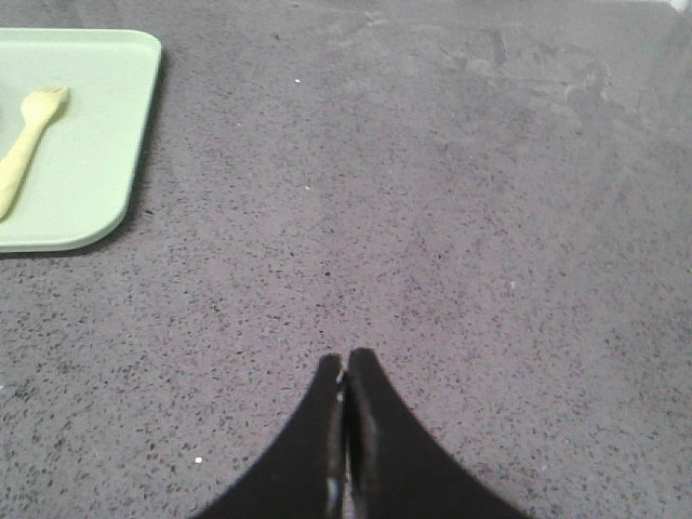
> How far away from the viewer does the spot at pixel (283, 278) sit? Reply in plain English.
That's 0.318 m.
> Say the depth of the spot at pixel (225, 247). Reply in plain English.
About 0.331 m from the camera.
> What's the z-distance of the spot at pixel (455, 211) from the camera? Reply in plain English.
It's about 0.369 m away.
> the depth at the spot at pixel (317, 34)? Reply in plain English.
The depth is 0.538 m.
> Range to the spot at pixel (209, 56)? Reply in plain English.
Approximately 0.492 m.
